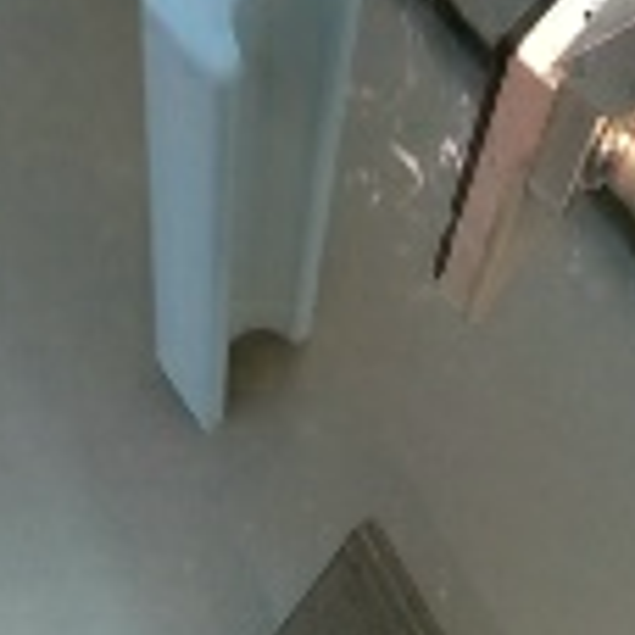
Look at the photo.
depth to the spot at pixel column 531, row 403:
24.6 cm.
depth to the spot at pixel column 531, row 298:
26.1 cm.
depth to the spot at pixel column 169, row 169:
17.4 cm.
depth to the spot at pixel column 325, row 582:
18.9 cm.
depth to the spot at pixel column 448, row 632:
21.7 cm.
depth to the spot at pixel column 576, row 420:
24.6 cm.
